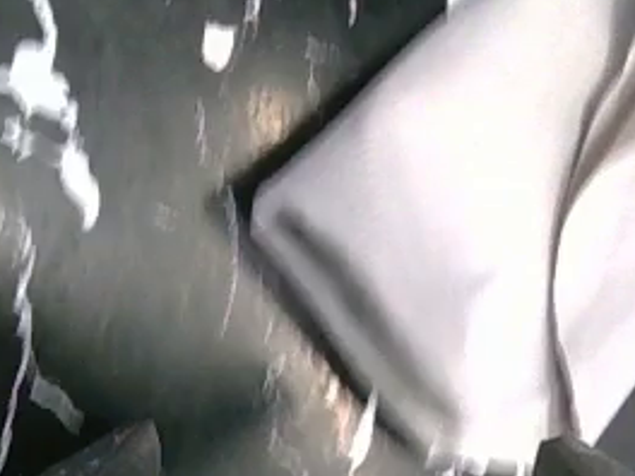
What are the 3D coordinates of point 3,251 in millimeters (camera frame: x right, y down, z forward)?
(-46, 2, 140)

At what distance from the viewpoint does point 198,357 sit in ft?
0.52

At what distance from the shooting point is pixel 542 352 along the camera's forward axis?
0.20m

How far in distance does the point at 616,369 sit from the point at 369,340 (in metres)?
0.07

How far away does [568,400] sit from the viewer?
0.676 ft

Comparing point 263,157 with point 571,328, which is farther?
point 571,328

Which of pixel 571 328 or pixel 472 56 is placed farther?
pixel 571 328

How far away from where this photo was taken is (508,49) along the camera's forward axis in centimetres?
18.7

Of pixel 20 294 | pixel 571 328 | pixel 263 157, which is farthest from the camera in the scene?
pixel 571 328

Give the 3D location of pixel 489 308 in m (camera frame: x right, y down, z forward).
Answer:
(0.035, 0.015, 0.192)

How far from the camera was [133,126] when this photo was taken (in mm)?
150

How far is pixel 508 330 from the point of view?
0.20 m

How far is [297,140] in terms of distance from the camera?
0.547 ft

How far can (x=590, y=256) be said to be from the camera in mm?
208

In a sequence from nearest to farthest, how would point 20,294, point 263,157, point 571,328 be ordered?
point 20,294, point 263,157, point 571,328

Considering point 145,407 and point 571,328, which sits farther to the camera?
point 571,328

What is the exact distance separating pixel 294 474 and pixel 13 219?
6.7 cm

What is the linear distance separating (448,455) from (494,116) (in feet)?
0.22

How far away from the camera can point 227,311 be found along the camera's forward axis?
6.30 inches

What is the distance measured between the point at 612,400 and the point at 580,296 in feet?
0.09

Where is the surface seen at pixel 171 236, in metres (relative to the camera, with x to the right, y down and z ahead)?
(-0.023, 0.000, 0.154)

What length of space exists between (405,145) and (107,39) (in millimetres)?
56

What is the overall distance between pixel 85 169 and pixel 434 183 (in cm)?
6.6
